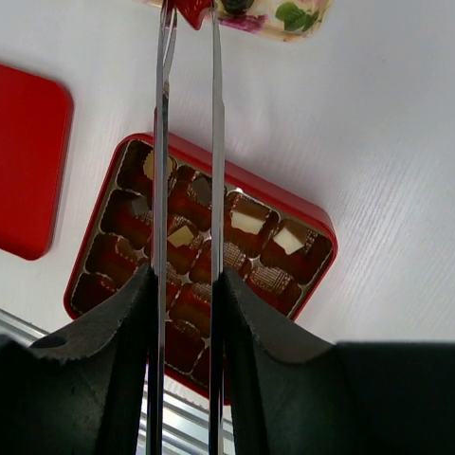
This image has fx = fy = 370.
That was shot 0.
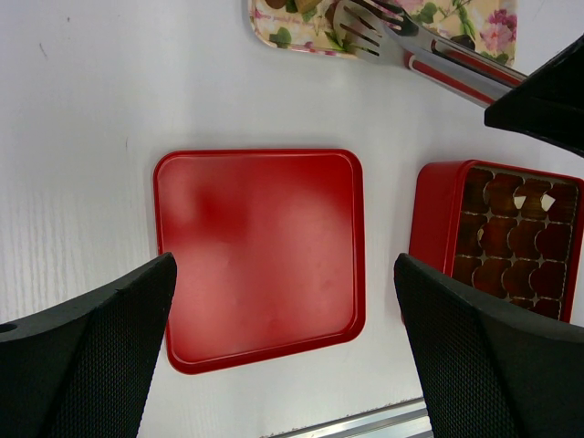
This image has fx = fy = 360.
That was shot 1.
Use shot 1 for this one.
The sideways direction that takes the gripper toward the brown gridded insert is right.
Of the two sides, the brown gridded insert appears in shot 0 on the left.
